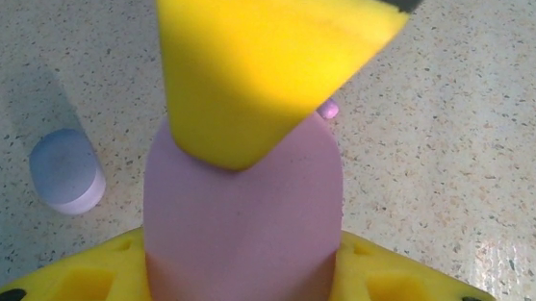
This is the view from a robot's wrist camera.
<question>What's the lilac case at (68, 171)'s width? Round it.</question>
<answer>Just about 4 cm.</answer>
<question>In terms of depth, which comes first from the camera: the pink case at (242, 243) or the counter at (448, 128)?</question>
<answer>The pink case is closer to the camera.</answer>
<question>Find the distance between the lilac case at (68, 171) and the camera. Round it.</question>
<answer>Close to 24 cm.</answer>
